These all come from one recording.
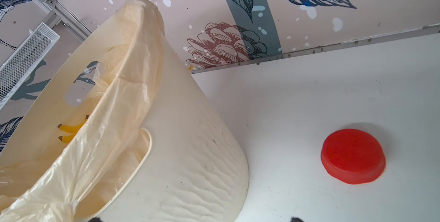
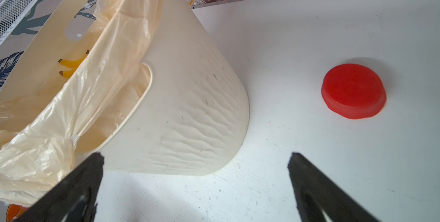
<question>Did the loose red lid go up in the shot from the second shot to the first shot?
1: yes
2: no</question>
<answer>2</answer>
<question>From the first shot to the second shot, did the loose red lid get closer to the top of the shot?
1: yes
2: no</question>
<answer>1</answer>
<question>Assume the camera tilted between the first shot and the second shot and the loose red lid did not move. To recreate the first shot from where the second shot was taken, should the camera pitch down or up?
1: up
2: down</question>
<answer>1</answer>
